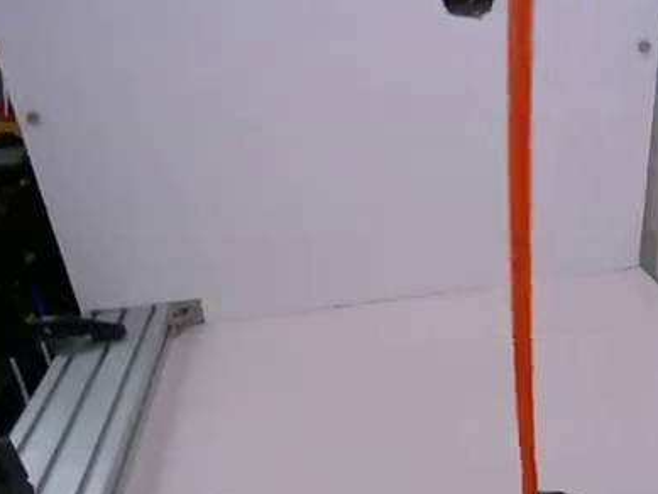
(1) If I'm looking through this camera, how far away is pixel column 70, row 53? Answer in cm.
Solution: ~77.6 centimeters.
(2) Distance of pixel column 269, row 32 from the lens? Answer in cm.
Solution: ~77.2 centimeters.
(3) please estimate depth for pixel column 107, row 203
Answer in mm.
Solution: ~847 millimeters.
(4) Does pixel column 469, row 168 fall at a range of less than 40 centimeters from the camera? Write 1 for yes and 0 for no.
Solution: 0
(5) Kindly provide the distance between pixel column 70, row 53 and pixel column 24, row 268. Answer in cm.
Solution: ~103.3 centimeters.
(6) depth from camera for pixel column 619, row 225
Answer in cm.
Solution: ~88.9 centimeters.
